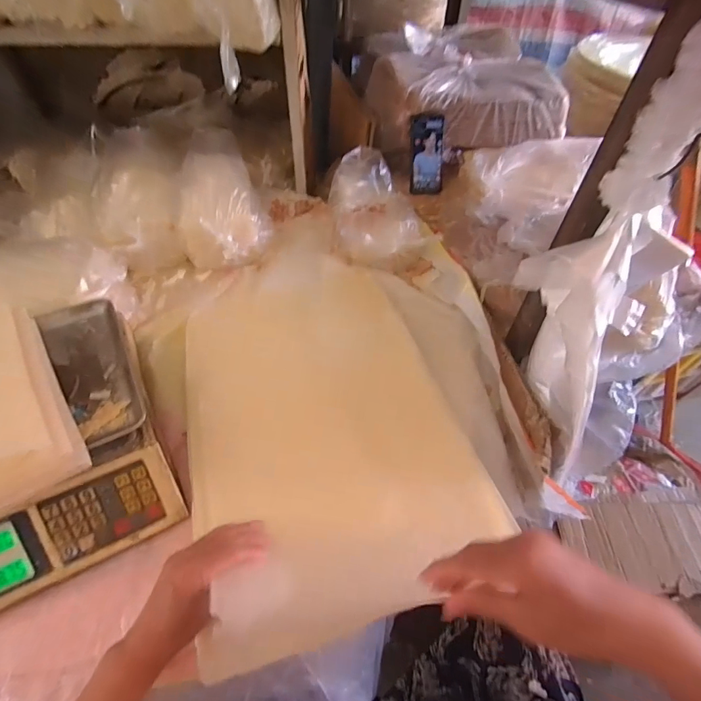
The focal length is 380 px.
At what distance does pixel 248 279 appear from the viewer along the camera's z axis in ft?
2.369

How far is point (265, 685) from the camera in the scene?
1.320ft

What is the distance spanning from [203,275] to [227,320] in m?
0.149

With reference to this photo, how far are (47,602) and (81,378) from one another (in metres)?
0.245

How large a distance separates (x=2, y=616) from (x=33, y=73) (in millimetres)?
1327

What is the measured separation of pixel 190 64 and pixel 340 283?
979mm

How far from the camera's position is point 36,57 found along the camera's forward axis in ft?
3.317

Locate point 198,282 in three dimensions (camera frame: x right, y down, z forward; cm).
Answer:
(-28.8, -12.9, 72.3)

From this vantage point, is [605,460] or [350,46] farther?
[350,46]

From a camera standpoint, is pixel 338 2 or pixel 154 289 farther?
pixel 338 2

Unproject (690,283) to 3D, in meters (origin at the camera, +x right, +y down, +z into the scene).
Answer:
(0.606, -0.119, 0.678)

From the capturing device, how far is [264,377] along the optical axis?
57.6 centimetres

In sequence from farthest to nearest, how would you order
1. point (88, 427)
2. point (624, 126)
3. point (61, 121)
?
point (61, 121) → point (88, 427) → point (624, 126)

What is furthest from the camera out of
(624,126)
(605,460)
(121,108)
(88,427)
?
(121,108)

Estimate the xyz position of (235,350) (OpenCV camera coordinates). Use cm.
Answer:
(-18.3, -0.1, 60.8)

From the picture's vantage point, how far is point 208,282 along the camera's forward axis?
720 millimetres

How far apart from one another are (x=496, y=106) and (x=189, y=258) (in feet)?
2.481

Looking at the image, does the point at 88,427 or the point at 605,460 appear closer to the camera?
the point at 88,427

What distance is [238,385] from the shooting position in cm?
56.7

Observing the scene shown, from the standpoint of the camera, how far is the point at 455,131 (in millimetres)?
886

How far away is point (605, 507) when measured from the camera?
2.937 ft

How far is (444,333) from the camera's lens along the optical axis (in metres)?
0.633

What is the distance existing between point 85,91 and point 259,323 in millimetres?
1062
